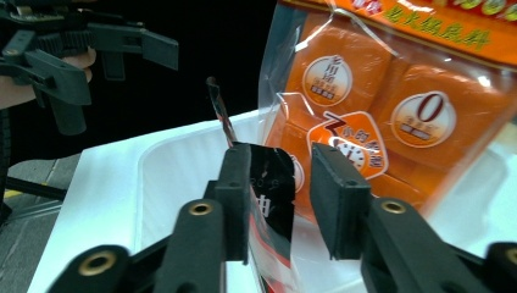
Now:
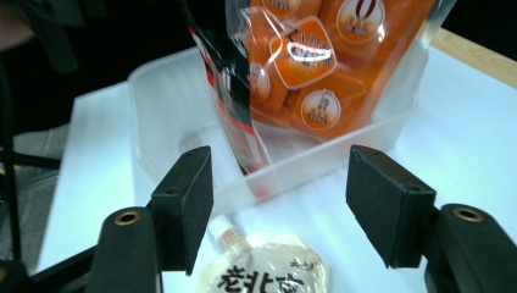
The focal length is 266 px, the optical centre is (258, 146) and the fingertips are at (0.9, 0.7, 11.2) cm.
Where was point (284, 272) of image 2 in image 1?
out of view
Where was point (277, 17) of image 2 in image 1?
[319, 106]
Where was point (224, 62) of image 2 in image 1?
[265, 184]
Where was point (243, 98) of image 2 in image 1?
[283, 225]
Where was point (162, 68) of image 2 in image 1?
[180, 143]
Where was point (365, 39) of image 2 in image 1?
[426, 144]
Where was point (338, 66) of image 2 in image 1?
[389, 168]
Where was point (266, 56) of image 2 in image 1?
[301, 144]
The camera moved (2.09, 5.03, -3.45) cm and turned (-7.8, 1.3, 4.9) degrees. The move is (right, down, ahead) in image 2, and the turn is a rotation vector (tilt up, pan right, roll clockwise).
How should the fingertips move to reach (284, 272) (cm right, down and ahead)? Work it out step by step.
Same point in image 1: out of view, so can't triangulate
Estimated depth ≈ 18.5 cm
Right of the camera = (x − centre x) × depth / focal length = (284 − 258) × 18.5 / 266 = 1.8 cm
Down from the camera = (y − centre y) × depth / focal length = (272 − 146) × 18.5 / 266 = 8.8 cm
From the fingertips = (right, down, depth) − fingertips = (1.8, 8.8, 18.5) − (0.9, 0.7, 11.2) = (0.9, 8.1, 7.3) cm
Between the fingers? no
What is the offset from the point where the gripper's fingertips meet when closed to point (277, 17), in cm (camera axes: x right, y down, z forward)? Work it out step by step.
Same point in image 1: (319, 106)
Lens distortion: small
Corrected for the turn = (319, 106) rotated by (7.8, -1.3, -4.9) degrees = (309, 63)
Parallax in y = 63 − 17 = 46 px
Pixels from centre = 63 − 146 = -83 px
Depth = (focal length × move down − pixels from centre × move ahead) / parallax = (266 × 5.03 − (-83) × (-3.45)) / 46 = (1337.98 − 286.35) / 46 = 1051.63 / 46 = 22.9 cm
Right of the camera = (x − centre x) × depth / focal length = (277 − 258) × 22.9 / 266 = 1.6 cm
Down from the camera = (y − centre y) × depth / focal length = (17 − 146) × 22.9 / 266 = -11.1 cm
From the fingertips = (right, down, depth) − fingertips = (1.6, -11.1, 22.9) − (0.9, 0.7, 11.2) = (0.7, -11.8, 11.7) cm
Between the fingers? no
